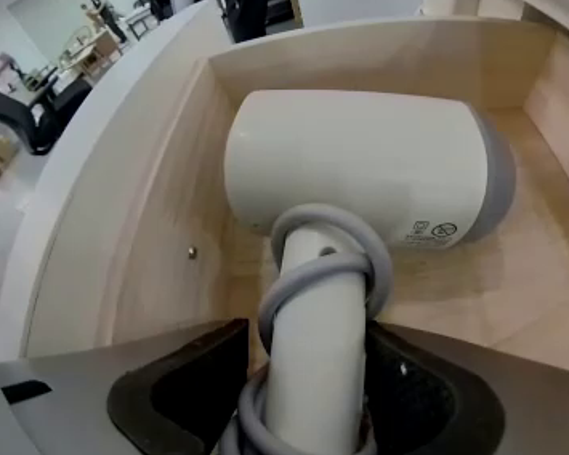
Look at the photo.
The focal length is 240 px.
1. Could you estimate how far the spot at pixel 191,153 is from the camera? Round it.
around 12cm
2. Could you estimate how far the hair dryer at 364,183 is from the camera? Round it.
around 8cm
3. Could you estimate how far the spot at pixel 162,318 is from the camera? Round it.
around 9cm
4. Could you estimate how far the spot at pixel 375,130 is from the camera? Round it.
around 8cm
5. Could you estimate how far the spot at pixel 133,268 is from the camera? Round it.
around 8cm
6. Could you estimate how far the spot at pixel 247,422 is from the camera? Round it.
around 7cm
